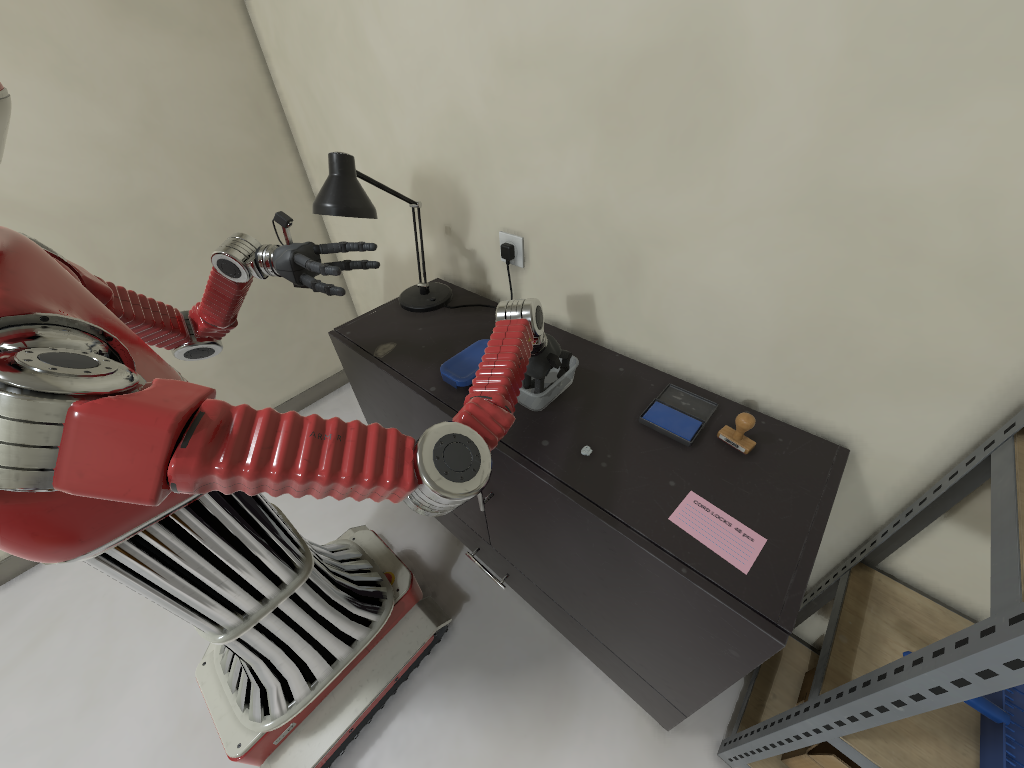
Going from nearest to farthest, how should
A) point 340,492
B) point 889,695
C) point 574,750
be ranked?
point 340,492
point 889,695
point 574,750

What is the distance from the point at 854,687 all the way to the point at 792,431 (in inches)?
16.09

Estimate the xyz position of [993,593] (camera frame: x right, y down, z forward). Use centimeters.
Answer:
(53.0, 23.1, 42.9)

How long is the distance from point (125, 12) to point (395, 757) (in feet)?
7.255

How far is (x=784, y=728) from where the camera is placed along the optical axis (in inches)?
28.59

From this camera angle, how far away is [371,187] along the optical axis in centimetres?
136.5

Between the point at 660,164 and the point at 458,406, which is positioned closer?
the point at 660,164

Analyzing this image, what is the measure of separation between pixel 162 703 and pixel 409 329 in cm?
131.9

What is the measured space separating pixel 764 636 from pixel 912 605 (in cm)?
52.1

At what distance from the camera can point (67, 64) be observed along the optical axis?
3.557 feet

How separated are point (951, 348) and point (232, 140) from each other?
203.5 cm

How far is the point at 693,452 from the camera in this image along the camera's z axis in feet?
2.451

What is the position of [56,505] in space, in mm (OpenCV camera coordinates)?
(-498, 133, 426)

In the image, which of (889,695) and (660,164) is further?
(660,164)

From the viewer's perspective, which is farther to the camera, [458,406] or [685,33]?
[458,406]

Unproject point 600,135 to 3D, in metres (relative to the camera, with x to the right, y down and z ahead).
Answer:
(0.170, -0.479, 0.751)

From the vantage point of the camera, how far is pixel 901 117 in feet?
1.615

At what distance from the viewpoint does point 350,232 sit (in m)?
1.646

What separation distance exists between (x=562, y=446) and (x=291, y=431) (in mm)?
505

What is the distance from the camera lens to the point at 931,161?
0.495 metres

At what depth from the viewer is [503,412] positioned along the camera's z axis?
0.540 metres

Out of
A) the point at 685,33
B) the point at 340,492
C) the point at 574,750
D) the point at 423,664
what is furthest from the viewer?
the point at 423,664

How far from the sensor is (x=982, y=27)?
422 millimetres
